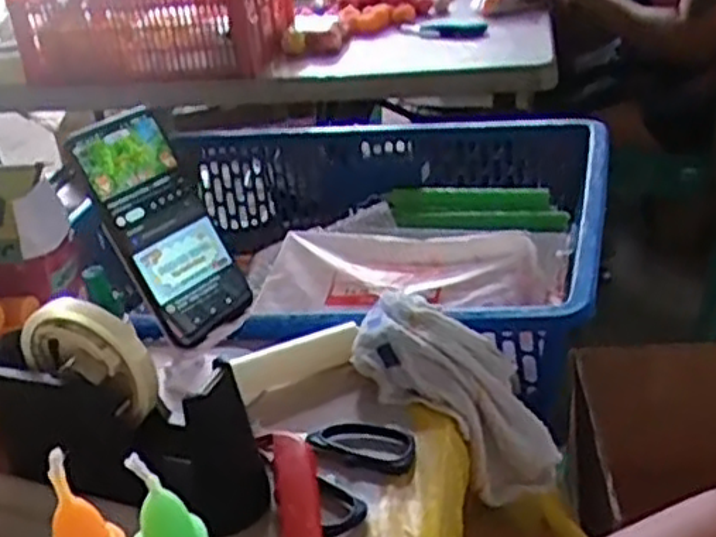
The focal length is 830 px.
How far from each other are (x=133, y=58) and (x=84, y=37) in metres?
0.096

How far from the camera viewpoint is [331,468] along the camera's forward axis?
544mm

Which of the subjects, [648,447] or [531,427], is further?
[648,447]

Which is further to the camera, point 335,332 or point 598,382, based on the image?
point 598,382

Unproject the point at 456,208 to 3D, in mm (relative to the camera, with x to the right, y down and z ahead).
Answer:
(120, -73, 1010)

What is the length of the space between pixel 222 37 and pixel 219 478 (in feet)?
3.896

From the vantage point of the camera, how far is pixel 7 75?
164.4 centimetres

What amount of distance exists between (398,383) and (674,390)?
46.8 centimetres

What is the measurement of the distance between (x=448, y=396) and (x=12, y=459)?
299mm

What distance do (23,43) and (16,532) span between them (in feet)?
4.301

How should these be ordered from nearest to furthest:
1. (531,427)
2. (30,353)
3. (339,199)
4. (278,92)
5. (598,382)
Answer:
(30,353), (531,427), (598,382), (339,199), (278,92)

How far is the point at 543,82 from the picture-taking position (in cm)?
146.7

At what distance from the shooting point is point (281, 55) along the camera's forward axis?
156.5cm

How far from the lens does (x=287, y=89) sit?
156.5 centimetres

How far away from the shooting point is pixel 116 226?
576mm

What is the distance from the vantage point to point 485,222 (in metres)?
0.991

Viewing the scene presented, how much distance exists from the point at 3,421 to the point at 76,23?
122.0 cm

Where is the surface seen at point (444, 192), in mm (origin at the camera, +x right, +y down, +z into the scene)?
(107, -93, 1028)

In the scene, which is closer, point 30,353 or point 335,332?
point 30,353

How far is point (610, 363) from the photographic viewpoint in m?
0.937

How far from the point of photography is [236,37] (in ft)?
5.039

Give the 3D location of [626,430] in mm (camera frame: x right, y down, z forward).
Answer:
(311, 187, 958)

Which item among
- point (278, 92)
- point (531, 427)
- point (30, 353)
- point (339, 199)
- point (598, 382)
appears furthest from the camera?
point (278, 92)
